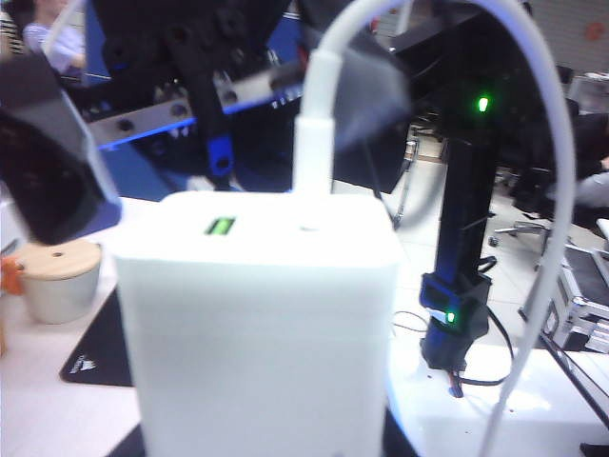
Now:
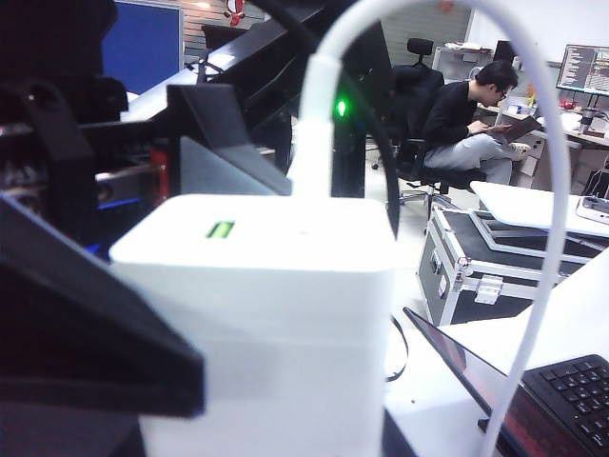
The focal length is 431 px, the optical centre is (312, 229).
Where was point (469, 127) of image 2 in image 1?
[603, 162]
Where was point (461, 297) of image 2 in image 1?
[569, 339]
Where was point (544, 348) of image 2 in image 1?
out of view
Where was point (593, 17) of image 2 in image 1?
out of view
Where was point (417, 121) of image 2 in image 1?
[544, 150]
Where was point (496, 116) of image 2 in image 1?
out of view
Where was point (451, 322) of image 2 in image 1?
hidden
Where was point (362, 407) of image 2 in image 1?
moved
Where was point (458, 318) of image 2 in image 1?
hidden
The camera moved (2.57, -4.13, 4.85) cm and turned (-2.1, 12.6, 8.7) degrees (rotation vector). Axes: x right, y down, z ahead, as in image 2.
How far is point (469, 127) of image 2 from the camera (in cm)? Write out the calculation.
In image 1: (603, 162)
Lens distortion: small
With the camera's turn undone = (603, 162) rotated by (2.1, -12.6, -8.7) degrees = (470, 122)
Shift in y = 122 - 127 = -5 px, too small to triangulate
Depth by eye ≈ 264.8 cm
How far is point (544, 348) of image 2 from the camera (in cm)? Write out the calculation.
In image 1: out of view, so can't triangulate
Depth by eye ≈ 66.7 cm
